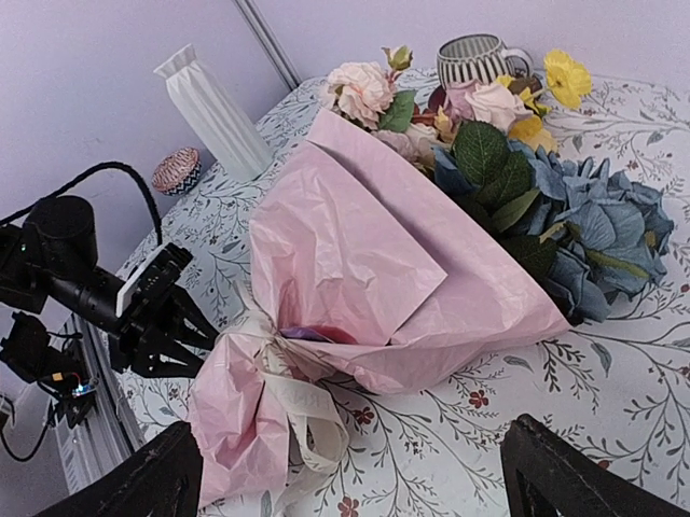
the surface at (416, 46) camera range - 56.2 cm
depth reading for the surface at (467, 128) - 22.7 cm
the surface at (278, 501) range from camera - 24.4 cm
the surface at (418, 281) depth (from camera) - 17.4 cm
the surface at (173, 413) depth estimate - 34.7 cm
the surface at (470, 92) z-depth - 26.1 cm
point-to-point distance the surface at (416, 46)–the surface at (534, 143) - 36.9 cm
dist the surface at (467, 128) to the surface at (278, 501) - 31.2 cm
